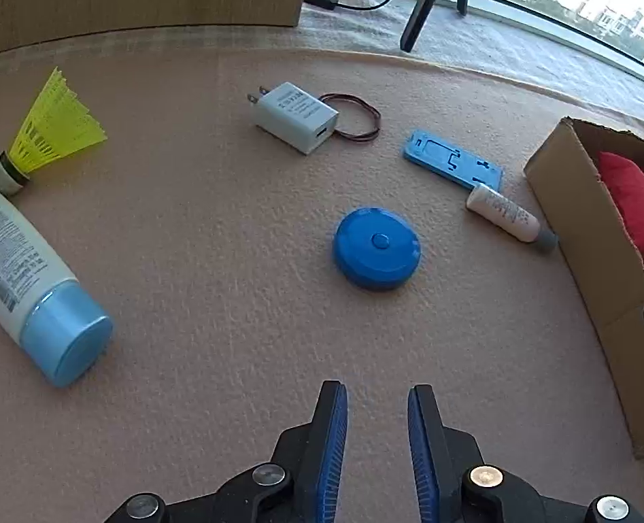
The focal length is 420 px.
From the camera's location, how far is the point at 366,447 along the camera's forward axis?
0.186 m

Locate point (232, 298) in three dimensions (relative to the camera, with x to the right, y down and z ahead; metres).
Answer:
(-0.046, 0.019, 0.213)

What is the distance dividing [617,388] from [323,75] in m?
0.333

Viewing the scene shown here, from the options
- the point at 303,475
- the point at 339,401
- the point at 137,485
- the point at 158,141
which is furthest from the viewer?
the point at 158,141

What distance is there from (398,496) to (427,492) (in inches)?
4.81

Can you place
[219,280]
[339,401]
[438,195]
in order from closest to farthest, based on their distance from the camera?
[339,401] < [219,280] < [438,195]

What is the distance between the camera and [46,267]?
171mm

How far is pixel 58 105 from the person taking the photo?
0.203 m

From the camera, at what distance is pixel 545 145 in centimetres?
28.6

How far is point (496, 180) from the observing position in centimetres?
29.3

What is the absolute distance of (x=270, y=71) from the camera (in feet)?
1.040

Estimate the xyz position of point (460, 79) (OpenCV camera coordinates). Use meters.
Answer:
(0.133, -0.186, 0.376)

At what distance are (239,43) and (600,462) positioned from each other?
43.2 cm

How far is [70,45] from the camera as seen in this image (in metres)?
0.301

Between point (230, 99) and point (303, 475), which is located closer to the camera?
point (303, 475)

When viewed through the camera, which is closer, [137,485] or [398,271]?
[137,485]

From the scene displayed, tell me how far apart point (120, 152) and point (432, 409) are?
0.245 meters

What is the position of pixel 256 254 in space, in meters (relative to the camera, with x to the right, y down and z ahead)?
(-0.036, -0.004, 0.229)

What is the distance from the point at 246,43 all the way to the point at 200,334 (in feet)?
0.885

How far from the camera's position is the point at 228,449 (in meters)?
0.174

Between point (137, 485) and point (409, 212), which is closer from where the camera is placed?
point (137, 485)

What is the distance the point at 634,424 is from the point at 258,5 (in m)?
0.466

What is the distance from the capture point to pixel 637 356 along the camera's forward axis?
0.684 feet
